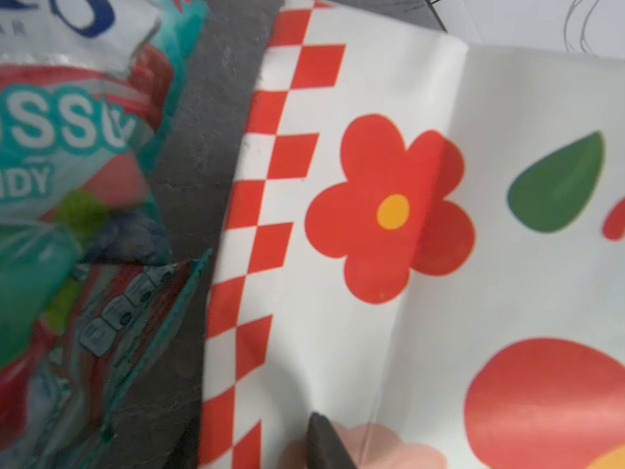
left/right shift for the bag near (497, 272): 61 millimetres right
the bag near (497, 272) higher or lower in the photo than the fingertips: higher
